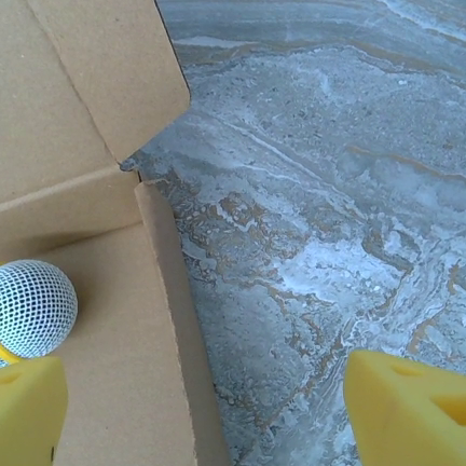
1. Sorting the image centre and the microphone at x=15, y=315 by x ascending, which comes first, the centre or the object?
the object
2. If this photo were printed and then turned round through a full circle, which side would the box at x=17, y=73 be on, right or left?
left
3. If the camera pans steadily, which direction, left or right, makes the box at x=17, y=73 drop out of view soonest?
right
4. Between saying the microphone at x=15, y=315 is on the photo's right and saying it is on the photo's left, which is accurate, the first or the second?
the second
